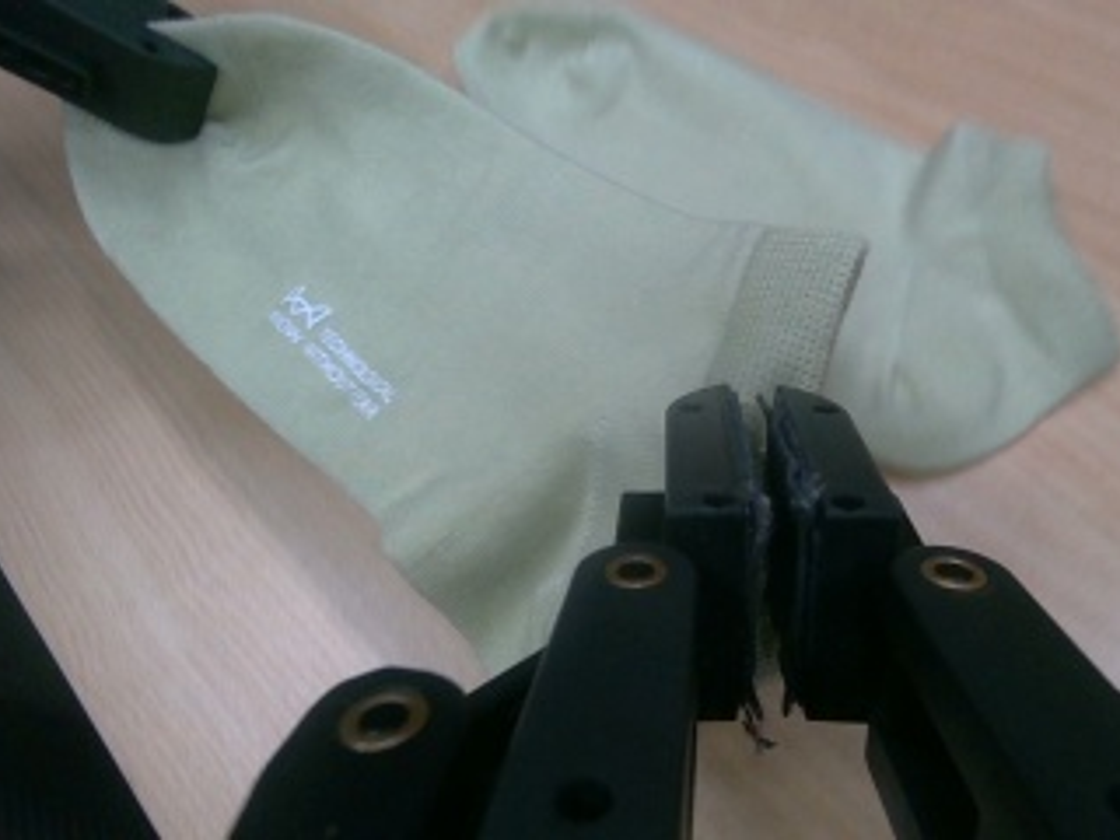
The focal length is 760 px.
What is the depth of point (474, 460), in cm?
11.5
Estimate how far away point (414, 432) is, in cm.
12.2
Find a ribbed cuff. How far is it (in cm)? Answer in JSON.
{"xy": [792, 292], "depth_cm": 11.1}
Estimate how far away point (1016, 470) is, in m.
0.17
